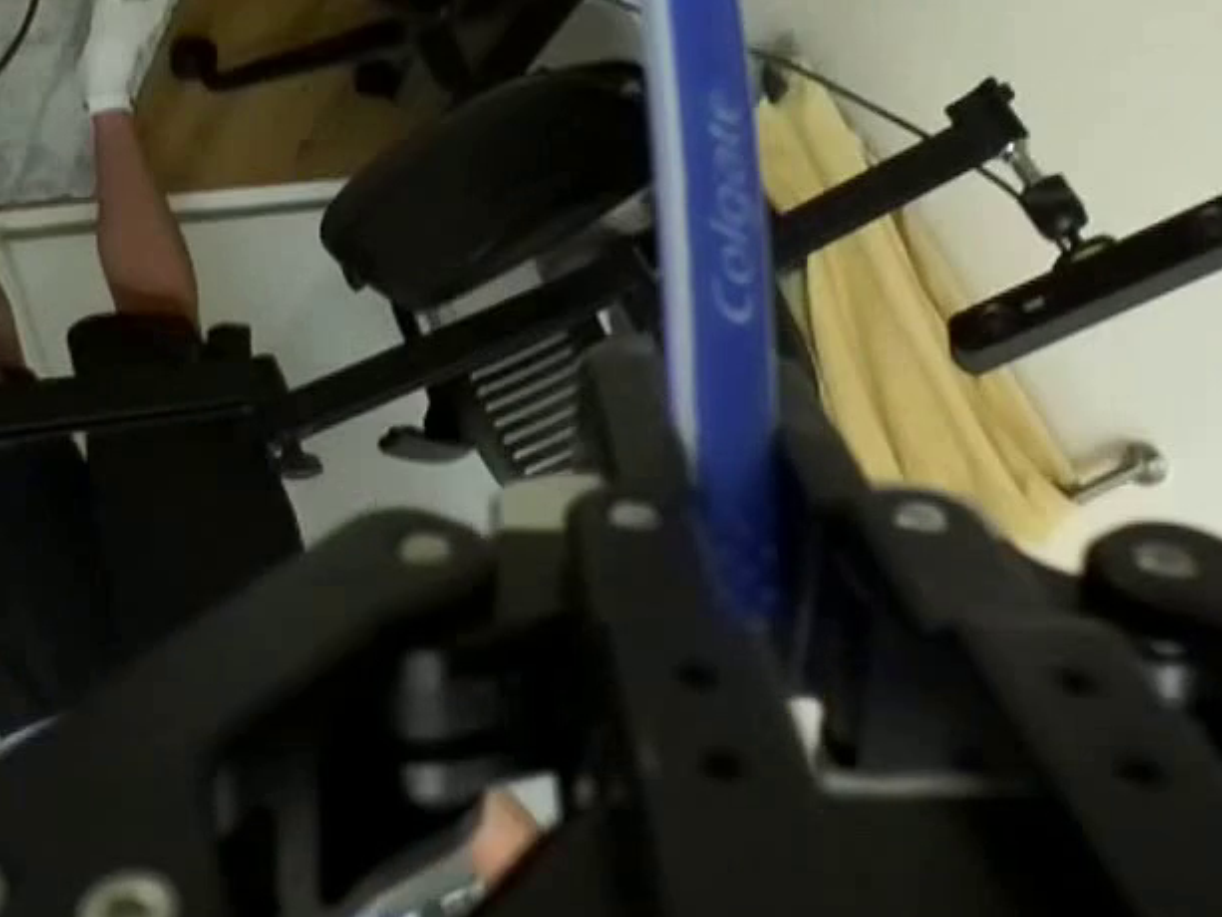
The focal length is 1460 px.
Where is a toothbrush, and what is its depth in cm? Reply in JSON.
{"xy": [710, 206], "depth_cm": 14.7}
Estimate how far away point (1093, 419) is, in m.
1.456
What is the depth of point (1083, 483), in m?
1.465
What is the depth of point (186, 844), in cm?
8.8
